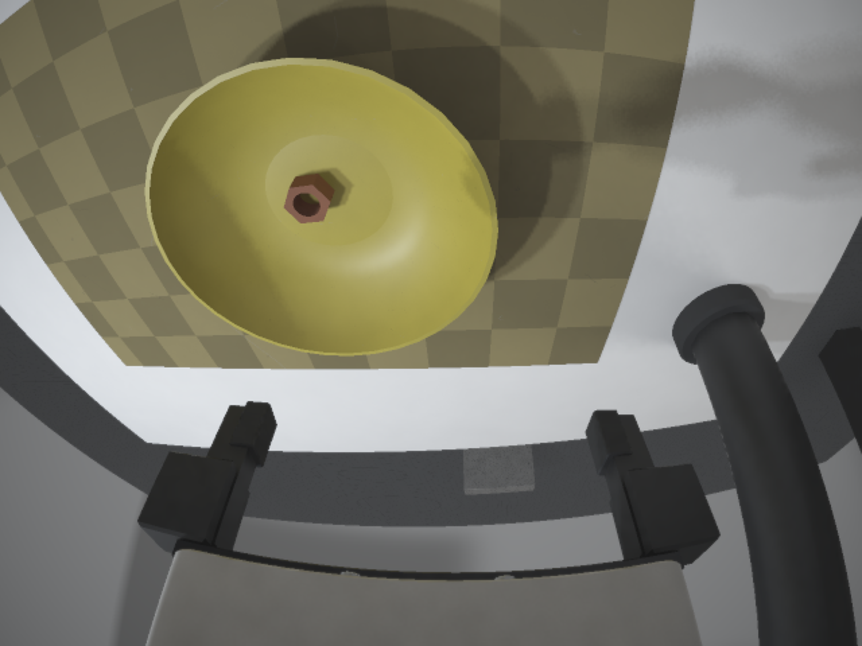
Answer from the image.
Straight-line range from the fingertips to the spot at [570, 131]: 0.18m.
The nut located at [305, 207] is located 0.17m from the end effector's fingertips.
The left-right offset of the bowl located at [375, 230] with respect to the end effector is 0.04m left.
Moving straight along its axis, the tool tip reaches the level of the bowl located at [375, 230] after 0.16m.
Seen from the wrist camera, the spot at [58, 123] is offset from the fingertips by 0.26m left.
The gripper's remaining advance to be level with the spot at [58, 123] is 0.14m.
